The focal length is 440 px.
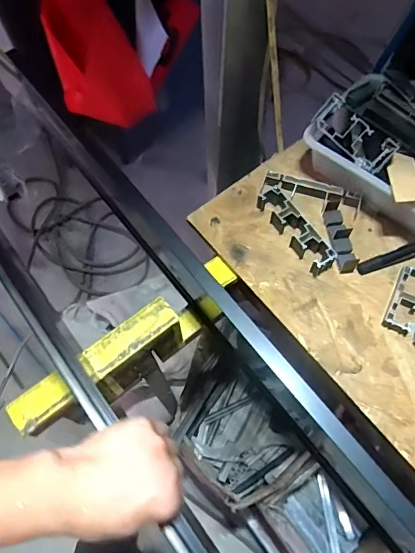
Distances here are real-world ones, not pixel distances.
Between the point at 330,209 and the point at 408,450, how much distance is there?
324 mm

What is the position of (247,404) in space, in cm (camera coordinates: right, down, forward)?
(10.0, 31.7, 109.0)

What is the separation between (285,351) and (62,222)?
1225 millimetres

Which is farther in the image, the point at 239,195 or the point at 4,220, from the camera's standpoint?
the point at 4,220

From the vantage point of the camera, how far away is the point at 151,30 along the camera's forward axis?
4.347ft

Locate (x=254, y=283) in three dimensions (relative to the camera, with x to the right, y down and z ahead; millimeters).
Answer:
(63, 10, 591)

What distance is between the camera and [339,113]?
0.63 m

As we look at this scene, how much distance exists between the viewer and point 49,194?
1809mm

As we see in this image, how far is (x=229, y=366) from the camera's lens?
1120 mm

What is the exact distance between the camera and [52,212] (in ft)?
5.78

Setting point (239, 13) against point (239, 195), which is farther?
point (239, 195)

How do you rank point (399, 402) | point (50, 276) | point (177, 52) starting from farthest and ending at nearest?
point (50, 276) → point (177, 52) → point (399, 402)

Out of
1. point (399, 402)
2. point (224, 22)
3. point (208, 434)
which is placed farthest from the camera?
point (208, 434)

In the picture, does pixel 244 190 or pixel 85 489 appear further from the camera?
pixel 244 190

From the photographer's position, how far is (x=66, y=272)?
5.469ft

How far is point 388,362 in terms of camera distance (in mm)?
546

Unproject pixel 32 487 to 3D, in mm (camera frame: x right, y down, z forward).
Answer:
(-130, 157, 327)

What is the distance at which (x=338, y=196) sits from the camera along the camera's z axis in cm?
63.1

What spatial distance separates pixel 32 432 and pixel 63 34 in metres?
1.00

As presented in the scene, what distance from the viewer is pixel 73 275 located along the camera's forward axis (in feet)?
5.47

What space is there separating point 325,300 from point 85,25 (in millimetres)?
965

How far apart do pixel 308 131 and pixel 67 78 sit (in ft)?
2.69

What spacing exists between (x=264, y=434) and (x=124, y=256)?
88.9 centimetres
